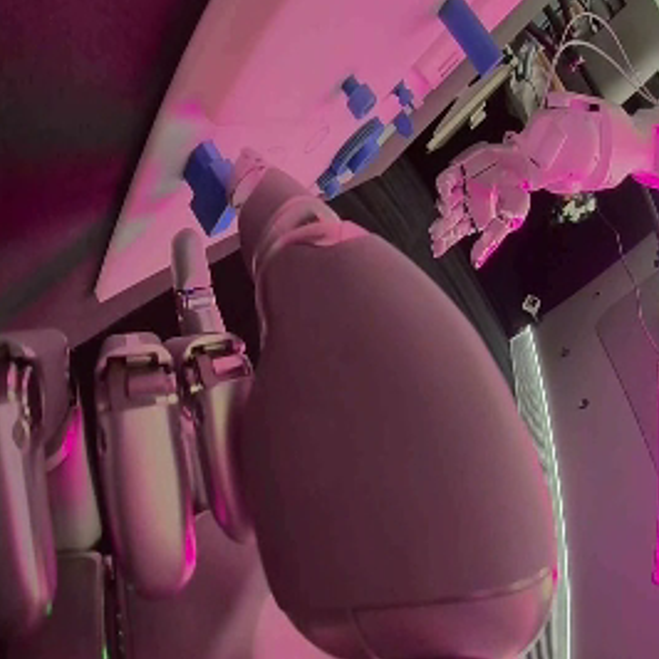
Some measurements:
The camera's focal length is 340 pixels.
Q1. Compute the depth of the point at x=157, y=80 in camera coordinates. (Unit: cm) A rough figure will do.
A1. The point at x=157, y=80 sits about 8 centimeters away.

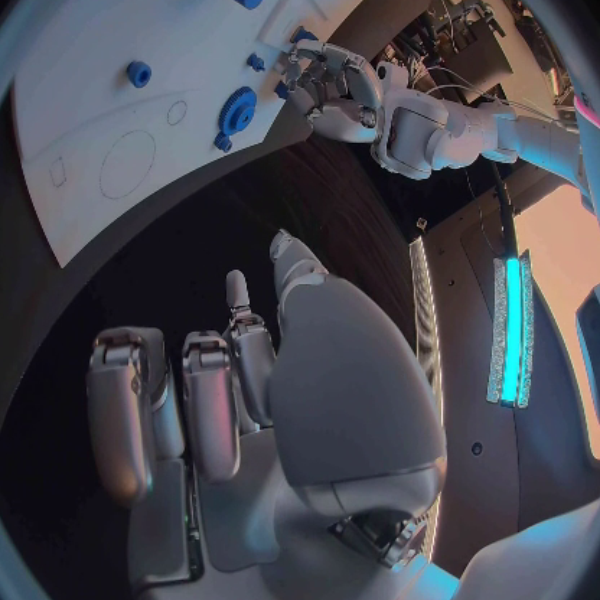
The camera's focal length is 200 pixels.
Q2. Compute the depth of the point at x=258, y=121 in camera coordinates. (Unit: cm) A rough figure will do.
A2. The point at x=258, y=121 sits about 29 centimeters away.

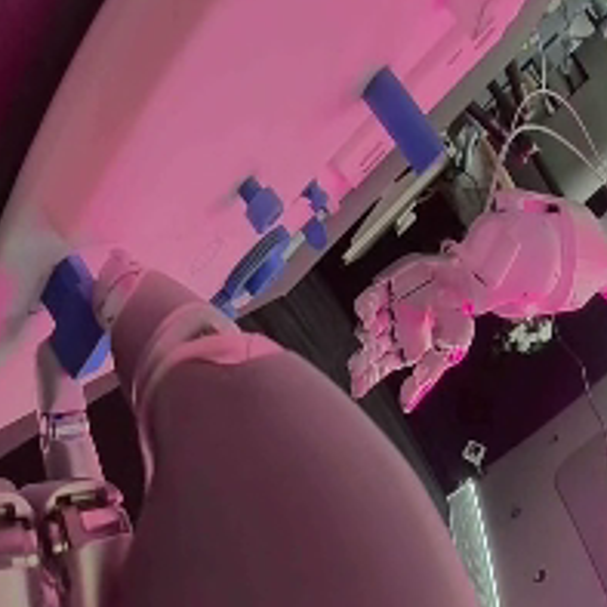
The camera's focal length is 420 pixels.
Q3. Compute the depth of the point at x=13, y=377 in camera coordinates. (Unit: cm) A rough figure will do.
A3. The point at x=13, y=377 sits about 14 centimeters away.

